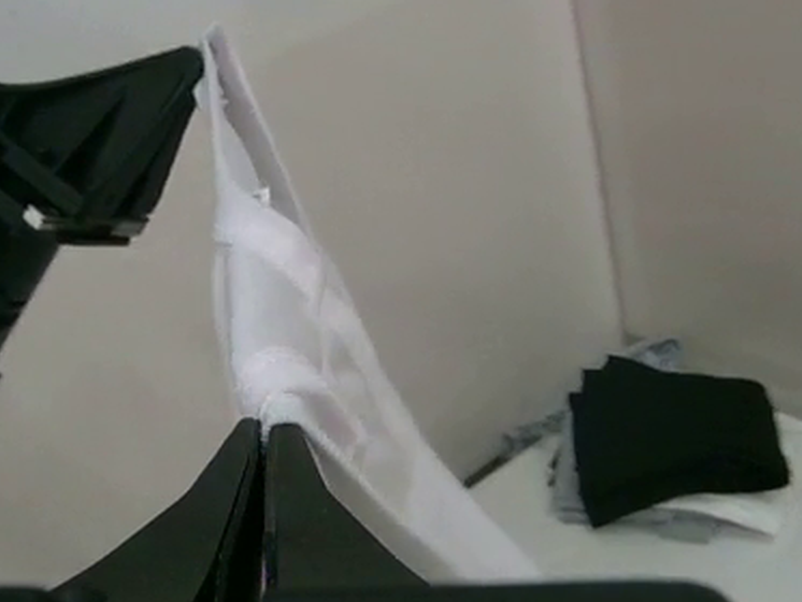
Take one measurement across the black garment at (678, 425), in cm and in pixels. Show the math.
Physical span ≈ 20.1 cm
Opposite edges: (575, 448), (770, 406)
Span in pixels = √((770 − 575)² + (448 − 406)²) = 199 px
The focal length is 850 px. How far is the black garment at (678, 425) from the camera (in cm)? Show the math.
Depth = focal length × physical span ÷ span in pixels = 850 × 20.1 ÷ 199 = 85.9 cm
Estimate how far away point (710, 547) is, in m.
0.815
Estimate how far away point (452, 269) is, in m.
0.999
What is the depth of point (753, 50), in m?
0.807
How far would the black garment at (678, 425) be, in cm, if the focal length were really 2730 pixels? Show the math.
Depth = focal length × physical span ÷ span in pixels = 2730 × 20.1 ÷ 199 = 275.7 cm
